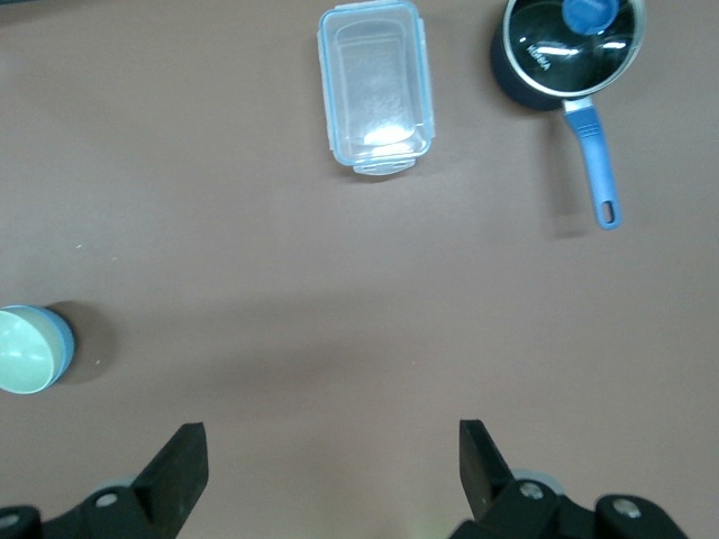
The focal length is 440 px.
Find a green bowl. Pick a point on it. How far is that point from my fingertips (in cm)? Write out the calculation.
Where the fingertips would meet: at (333, 429), depth ≈ 16.4 cm
Green bowl: at (20, 352), depth ≈ 64.4 cm
Ahead = object depth - fingertip depth = 64.4 - 16.4 = 48.0 cm
Right of the fingertips ≈ -50.0 cm
Down from the fingertips ≈ 6.1 cm
Total distance = sqrt(ahead^2 + right^2 + down^2) = sqrt(48.0^2 + (-50.0)^2 + 6.1^2) = 69.6 cm
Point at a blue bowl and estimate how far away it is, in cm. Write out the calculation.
Pixel: (63, 340)
Edges: (37, 307), (37, 392)
Size in the image = 392 - 307 = 85 px
Physical size ≈ 12.6 cm
Depth = focal length * physical size / size in the image = 440 * 12.6 / 85 = 65.2 cm
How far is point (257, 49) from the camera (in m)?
0.631
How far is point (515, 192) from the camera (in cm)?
63.9
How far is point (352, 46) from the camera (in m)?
0.574
